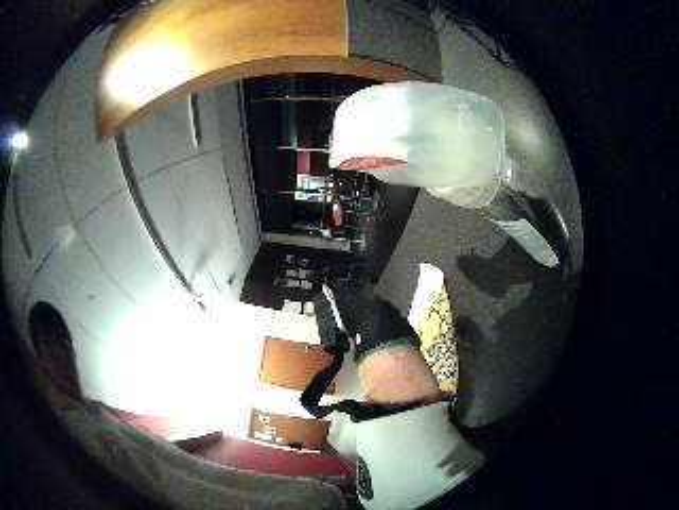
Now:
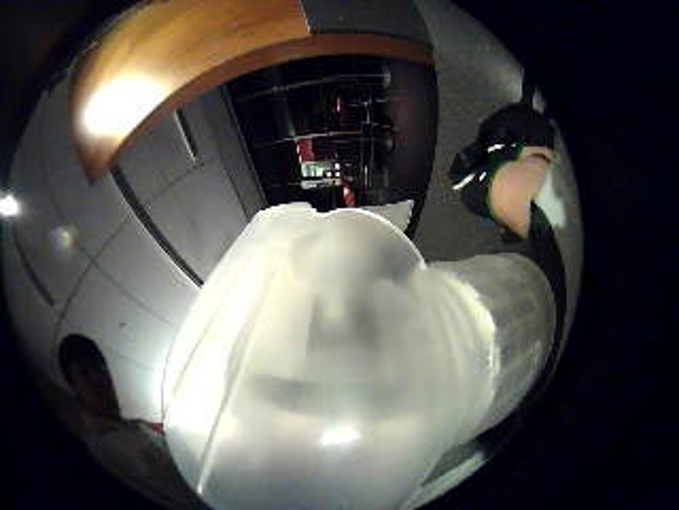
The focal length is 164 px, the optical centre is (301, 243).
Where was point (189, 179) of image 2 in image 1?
[187, 165]
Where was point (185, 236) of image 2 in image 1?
[170, 220]
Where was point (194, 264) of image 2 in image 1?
[173, 249]
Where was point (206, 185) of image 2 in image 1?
[202, 175]
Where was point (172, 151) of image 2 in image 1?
[178, 133]
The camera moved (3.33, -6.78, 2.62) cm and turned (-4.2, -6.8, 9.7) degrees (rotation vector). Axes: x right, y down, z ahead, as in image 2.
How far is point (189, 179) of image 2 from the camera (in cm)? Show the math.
In image 1: (187, 165)
Lens distortion: too large to triangulate
Estimated depth ≈ 183.5 cm
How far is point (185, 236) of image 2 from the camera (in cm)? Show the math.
In image 1: (170, 220)
Lens distortion: too large to triangulate
Estimated depth ≈ 183.7 cm
